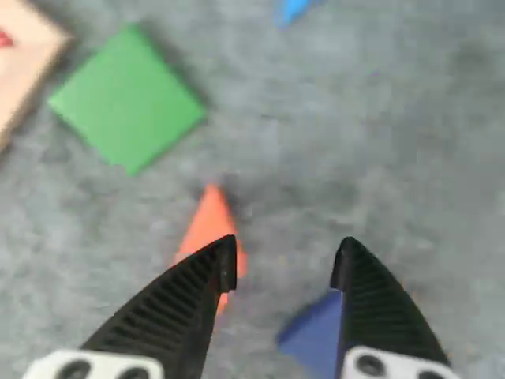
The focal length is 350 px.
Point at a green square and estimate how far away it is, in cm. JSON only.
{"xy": [126, 99], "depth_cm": 11.5}
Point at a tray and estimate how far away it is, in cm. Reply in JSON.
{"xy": [24, 46], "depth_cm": 11.0}
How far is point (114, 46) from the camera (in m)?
0.110
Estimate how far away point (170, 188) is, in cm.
13.6
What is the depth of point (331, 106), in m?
0.131
